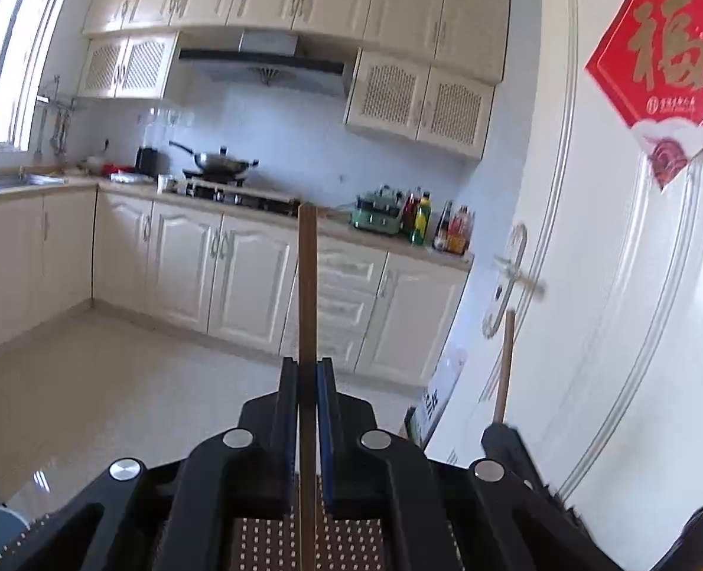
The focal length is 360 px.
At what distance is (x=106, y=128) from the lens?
6.369 feet

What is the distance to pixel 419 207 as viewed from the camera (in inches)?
69.43

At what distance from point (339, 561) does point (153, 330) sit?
1.856 meters

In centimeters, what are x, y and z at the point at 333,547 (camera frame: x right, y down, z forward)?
(-0.9, 25.3, 28.8)

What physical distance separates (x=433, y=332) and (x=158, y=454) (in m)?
1.325

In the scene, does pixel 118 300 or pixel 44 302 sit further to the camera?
pixel 118 300

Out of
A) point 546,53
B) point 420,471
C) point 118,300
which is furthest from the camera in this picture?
point 118,300

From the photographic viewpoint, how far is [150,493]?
6.0cm

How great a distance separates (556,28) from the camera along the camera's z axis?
548 mm

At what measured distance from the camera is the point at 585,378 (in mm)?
451

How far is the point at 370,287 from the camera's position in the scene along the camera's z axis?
1.700m

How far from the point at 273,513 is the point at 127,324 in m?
2.092

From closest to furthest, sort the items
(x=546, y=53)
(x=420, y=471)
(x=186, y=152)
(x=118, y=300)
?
(x=420, y=471), (x=546, y=53), (x=118, y=300), (x=186, y=152)

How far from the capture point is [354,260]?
166.6 centimetres

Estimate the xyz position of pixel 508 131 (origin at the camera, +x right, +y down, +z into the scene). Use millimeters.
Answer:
(735, -690, 1464)

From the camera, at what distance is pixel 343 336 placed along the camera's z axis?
1.777m

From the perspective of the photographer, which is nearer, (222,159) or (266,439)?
(266,439)

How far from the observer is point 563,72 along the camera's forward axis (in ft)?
1.802

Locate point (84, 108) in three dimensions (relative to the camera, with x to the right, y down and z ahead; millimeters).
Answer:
(-1740, -1189, 1737)

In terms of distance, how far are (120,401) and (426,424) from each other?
1.188 meters

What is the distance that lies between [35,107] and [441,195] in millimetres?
2492

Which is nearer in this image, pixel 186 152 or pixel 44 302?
pixel 44 302

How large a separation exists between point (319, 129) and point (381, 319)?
1130mm
